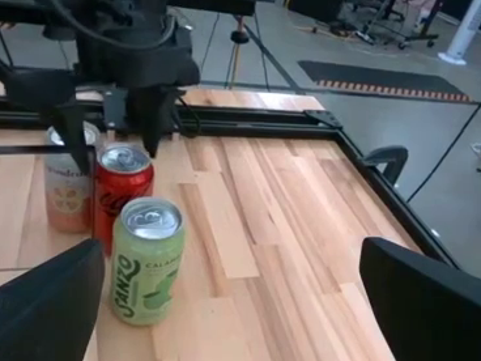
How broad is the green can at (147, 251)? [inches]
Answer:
2.4 in
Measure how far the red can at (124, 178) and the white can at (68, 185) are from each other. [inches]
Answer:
2.9 in
